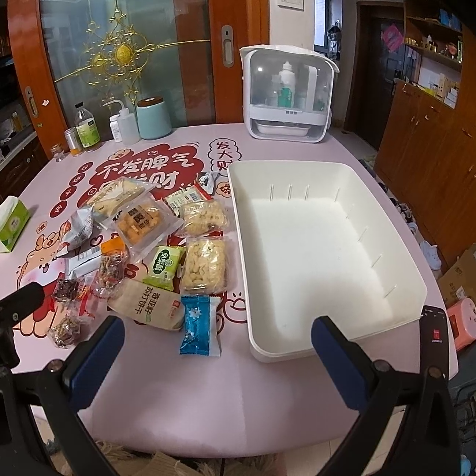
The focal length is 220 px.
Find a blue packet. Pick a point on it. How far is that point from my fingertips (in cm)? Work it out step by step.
Where the fingertips would meet: at (219, 314), depth ≈ 12.9 cm
Blue packet: at (199, 323), depth ≈ 27.1 cm
Ahead = object depth − fingertip depth = 27.1 − 12.9 = 14.2 cm
Right of the fingertips ≈ -2.4 cm
Down from the fingertips ≈ 5.3 cm
Distance = √(ahead² + right² + down²) = √(14.2² + (-2.4)² + 5.3²) = 15.3 cm
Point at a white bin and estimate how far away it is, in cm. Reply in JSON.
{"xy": [323, 249], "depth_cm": 35.1}
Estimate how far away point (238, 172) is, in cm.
38.0
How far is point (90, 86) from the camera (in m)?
0.559
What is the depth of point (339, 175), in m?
0.379
